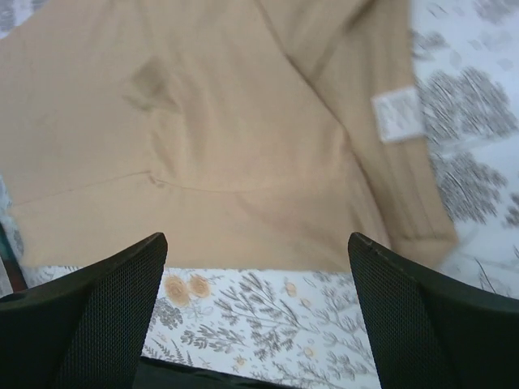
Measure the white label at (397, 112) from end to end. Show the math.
Real span ≈ 3.3 cm
Endpoints: (393, 91), (404, 139)
Apparent span = √((404 − 393)² + (139 − 91)²) = 49 px
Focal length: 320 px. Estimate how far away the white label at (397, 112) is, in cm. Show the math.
Depth = focal length × real span / apparent span = 320 × 3.3 / 49 = 21.6 cm
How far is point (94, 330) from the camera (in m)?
0.09
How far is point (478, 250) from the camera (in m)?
0.21
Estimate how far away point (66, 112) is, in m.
0.41
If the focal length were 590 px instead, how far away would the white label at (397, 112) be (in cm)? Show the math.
Depth = focal length × real span / apparent span = 590 × 3.3 / 49 = 39.7 cm
